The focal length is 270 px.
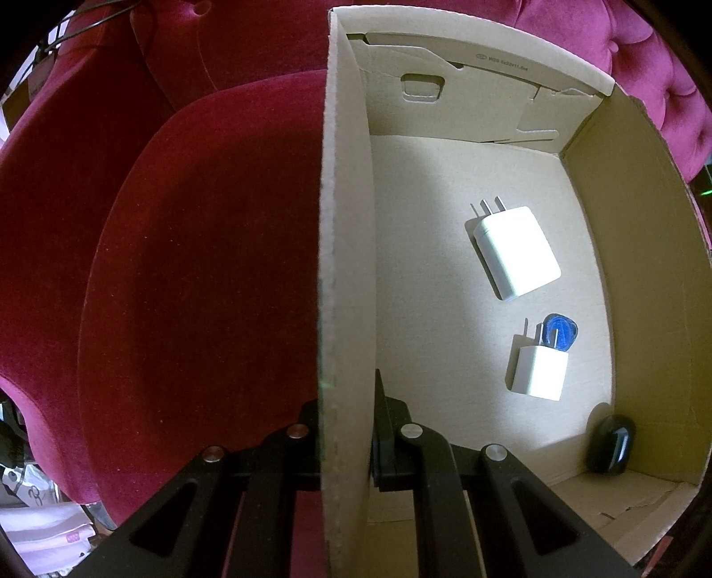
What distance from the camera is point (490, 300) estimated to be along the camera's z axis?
0.517 feet

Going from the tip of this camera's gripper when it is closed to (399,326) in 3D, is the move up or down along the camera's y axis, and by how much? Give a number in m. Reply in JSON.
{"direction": "up", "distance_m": 0.023}

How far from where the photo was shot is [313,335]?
0.16 meters

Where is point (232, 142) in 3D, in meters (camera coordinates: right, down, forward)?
(-0.113, -0.155, 0.207)

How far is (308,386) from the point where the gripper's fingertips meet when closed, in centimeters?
3.4

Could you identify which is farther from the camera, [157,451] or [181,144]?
[181,144]

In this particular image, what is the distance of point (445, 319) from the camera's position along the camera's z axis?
15.7 cm

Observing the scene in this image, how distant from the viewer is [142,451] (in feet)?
0.47

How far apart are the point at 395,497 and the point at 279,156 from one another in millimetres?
261

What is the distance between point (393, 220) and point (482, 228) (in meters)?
0.06

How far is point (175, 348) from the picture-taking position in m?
0.16

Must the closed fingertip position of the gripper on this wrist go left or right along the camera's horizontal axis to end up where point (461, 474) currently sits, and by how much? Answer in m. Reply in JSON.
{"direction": "right", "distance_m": 0.031}

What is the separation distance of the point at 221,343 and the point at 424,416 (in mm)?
133

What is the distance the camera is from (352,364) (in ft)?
0.20

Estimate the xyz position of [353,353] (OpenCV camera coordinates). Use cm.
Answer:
(0.0, 1.1, 6.3)

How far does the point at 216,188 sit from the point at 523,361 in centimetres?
25.6

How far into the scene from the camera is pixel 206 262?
0.17m

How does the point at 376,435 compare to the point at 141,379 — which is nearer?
the point at 376,435

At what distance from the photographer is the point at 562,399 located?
0.14 metres

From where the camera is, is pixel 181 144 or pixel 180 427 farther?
pixel 181 144

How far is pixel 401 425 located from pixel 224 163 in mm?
240

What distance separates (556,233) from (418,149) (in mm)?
127

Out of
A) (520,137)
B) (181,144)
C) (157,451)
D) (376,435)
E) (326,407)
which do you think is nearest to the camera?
(326,407)

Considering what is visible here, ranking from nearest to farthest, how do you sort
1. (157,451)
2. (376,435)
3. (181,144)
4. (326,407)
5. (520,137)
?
(326,407)
(376,435)
(157,451)
(520,137)
(181,144)

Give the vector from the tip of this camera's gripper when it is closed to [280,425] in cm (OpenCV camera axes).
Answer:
(-4.2, 3.5, 1.5)

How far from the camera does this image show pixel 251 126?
211 millimetres

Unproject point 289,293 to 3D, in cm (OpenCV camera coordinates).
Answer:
(-3.9, -0.7, 16.4)
